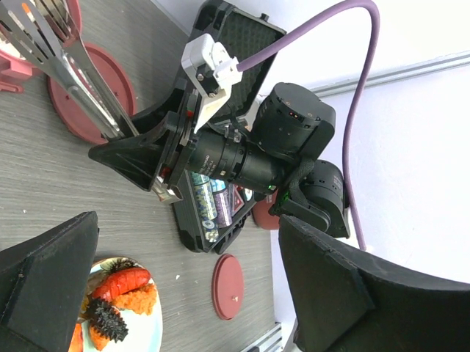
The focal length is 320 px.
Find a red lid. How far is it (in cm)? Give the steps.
Position in the image: (228, 280)
Opposite edges: (228, 254), (228, 319)
Span in pixels = 319 − 254 = 65 px
Actual span ≈ 13.8 cm
Distance from the camera = focal length × actual span / span in pixels = 320 × 13.8 / 65 = 67.9 cm
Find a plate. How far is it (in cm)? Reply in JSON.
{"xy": [143, 339], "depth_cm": 45.9}
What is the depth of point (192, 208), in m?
0.551
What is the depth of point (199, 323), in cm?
61.4
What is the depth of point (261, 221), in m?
0.888
